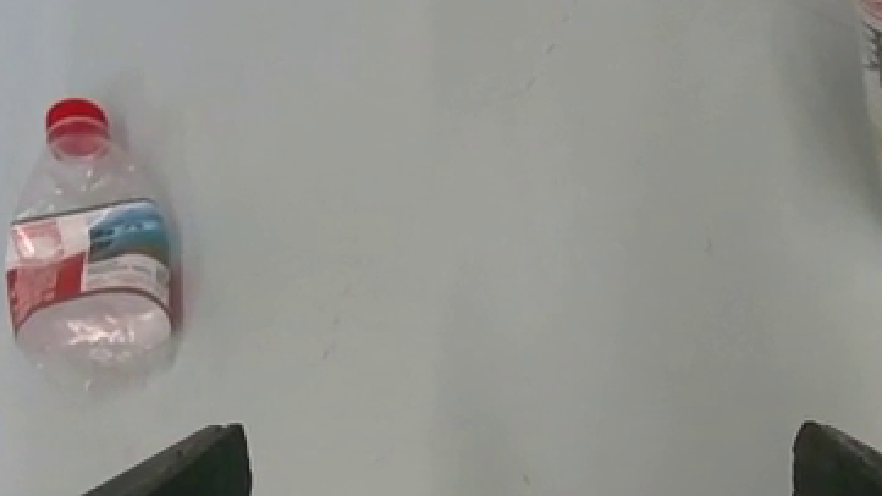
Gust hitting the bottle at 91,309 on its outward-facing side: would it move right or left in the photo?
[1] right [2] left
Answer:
[1] right
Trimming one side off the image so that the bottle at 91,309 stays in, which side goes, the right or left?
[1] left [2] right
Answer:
[2] right
